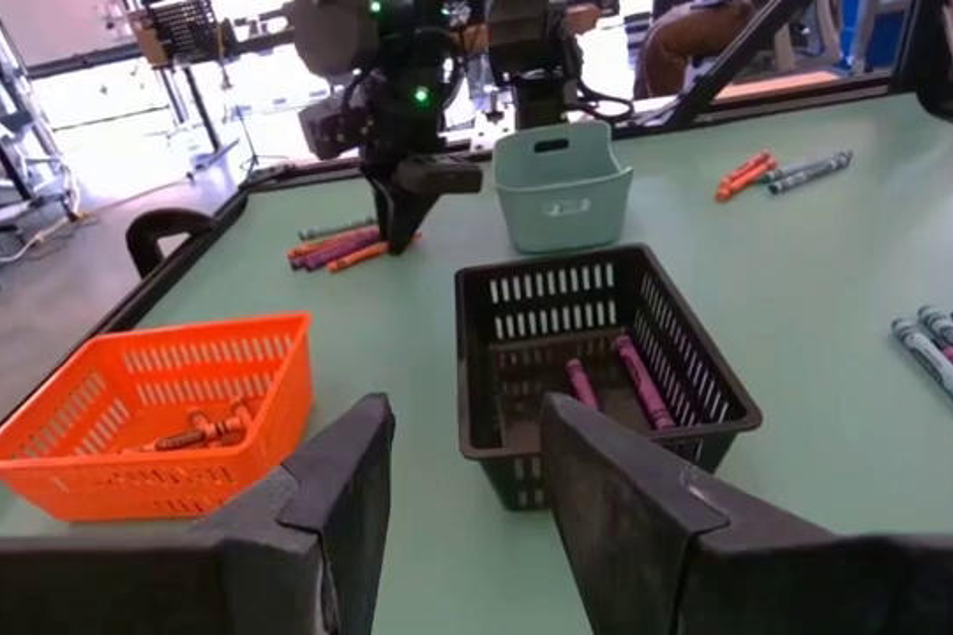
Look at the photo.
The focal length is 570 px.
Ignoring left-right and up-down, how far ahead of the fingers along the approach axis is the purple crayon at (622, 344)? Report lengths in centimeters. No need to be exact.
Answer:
Close to 21cm.
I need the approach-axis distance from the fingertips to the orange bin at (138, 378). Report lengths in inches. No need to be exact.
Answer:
9in or so.
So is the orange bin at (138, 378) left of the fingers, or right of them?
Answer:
Pretty sure it's left.
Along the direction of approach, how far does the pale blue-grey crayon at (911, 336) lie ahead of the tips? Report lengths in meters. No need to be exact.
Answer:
Approximately 0.17m.
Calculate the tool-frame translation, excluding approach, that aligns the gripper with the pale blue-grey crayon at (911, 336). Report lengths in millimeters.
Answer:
It's 244mm to the right and 49mm down.
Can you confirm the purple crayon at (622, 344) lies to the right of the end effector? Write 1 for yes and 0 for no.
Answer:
1
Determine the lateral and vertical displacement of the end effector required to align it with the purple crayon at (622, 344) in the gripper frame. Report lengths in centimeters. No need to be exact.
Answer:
You'd move 11cm to the right and 7cm down.
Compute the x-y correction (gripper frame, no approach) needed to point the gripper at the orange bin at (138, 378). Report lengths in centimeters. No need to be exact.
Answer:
You'd move 19cm to the left and 10cm down.
